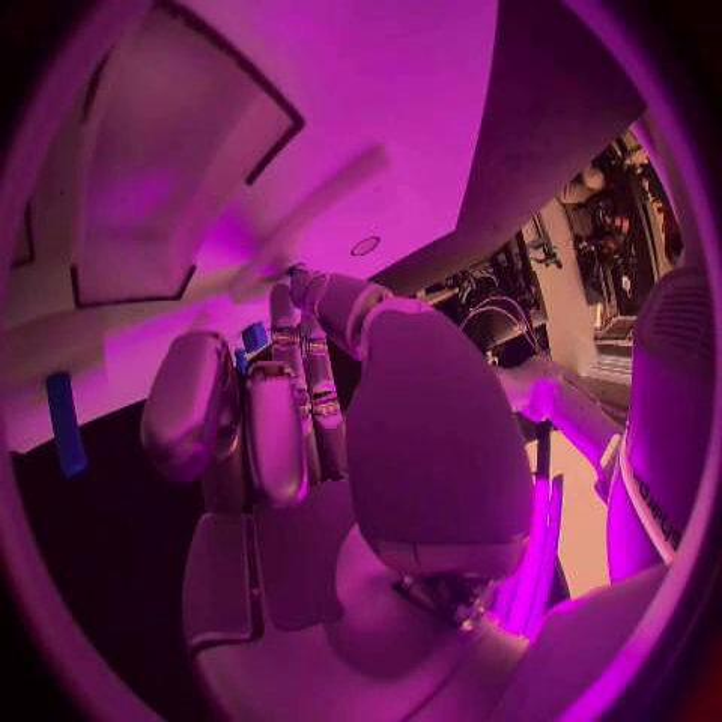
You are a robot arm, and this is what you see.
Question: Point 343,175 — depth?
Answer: About 2.9 in

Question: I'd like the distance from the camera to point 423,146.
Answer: About 2.8 in

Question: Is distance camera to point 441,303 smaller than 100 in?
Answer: Yes

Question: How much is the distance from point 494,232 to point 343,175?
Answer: About 13.3 in

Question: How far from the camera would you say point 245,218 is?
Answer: About 2.7 in

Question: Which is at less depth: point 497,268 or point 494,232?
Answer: Point 494,232

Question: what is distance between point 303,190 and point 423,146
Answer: About 2.3 in

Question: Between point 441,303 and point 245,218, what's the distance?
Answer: About 64.3 in

